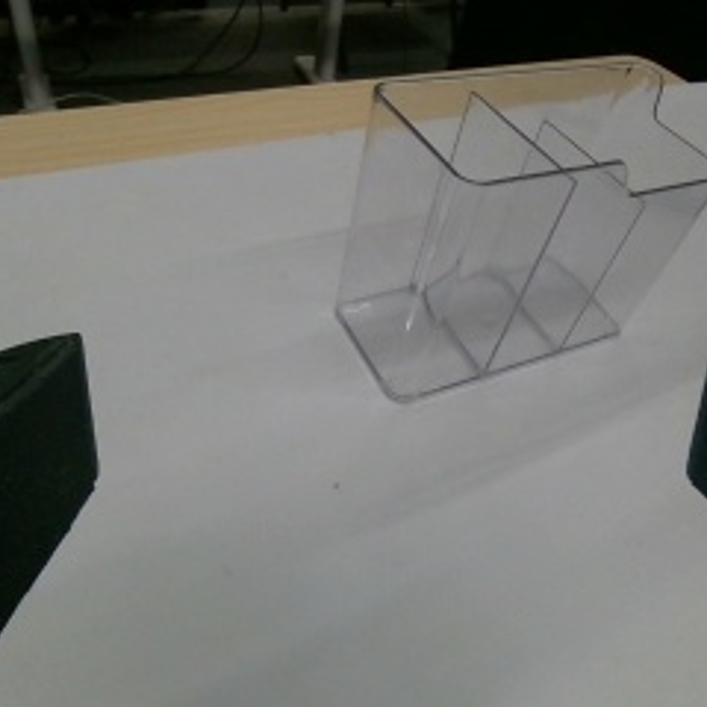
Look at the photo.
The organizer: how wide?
~13.3 cm
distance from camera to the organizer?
~19.0 cm
